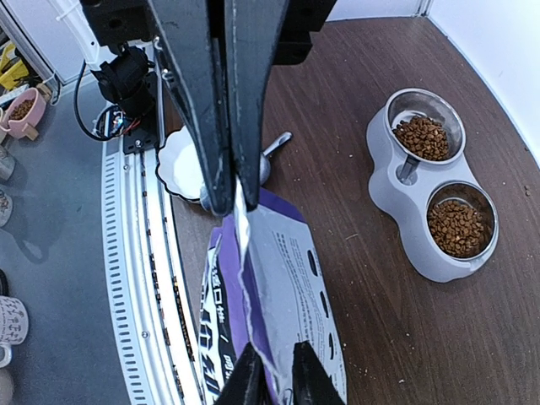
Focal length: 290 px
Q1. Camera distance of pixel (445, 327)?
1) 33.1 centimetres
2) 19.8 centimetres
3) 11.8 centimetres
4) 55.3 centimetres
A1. 1)

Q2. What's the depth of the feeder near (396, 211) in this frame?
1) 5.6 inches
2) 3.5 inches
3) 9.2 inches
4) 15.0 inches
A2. 4)

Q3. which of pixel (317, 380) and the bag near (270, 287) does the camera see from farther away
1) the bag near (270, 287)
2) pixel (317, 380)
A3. 1)

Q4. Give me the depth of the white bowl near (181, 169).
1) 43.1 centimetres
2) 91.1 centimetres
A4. 1)

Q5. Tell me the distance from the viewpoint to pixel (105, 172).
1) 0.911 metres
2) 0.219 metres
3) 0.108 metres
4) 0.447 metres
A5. 4)

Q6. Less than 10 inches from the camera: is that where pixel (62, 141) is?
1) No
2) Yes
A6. 1)

